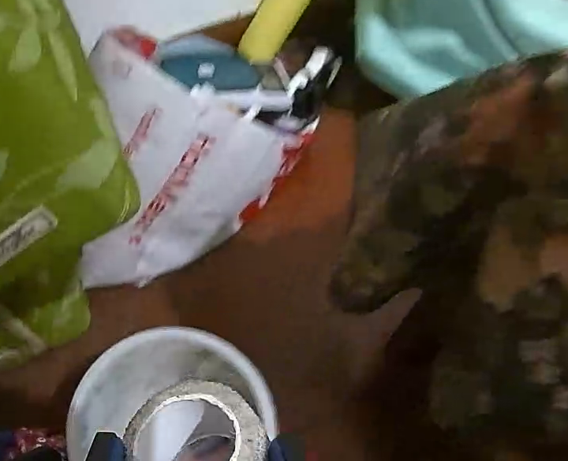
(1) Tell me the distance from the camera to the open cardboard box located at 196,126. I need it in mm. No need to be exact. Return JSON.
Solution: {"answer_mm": null}
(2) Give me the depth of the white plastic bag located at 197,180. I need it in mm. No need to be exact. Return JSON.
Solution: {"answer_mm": 550}
